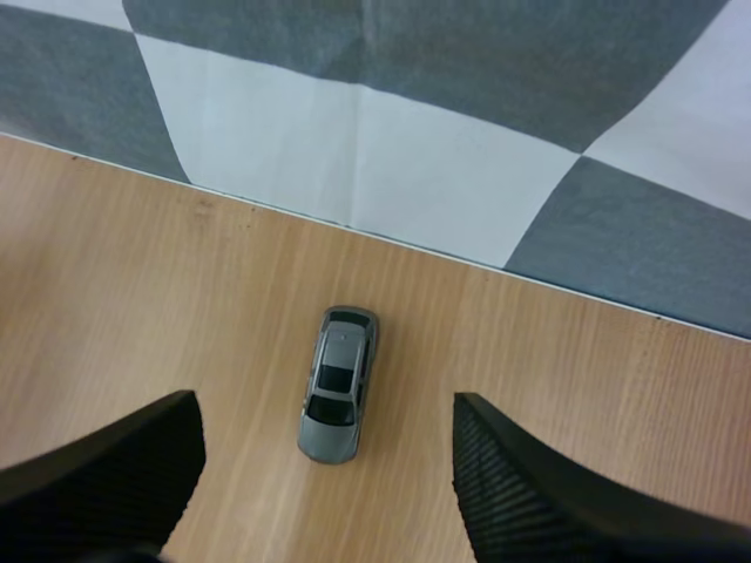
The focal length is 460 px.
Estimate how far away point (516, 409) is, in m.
0.208
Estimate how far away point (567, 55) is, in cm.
10.7
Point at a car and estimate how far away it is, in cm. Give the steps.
Pixel: (347, 334)
Endpoints: (323, 463), (352, 307)
Apparent size = √((352 - 323)² + (463 - 307)²) = 159 px
Real size ≈ 6.6 cm
Distance = focal length × real size / apparent size = 460 × 6.6 / 159 = 19.1 cm
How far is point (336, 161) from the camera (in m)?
0.182
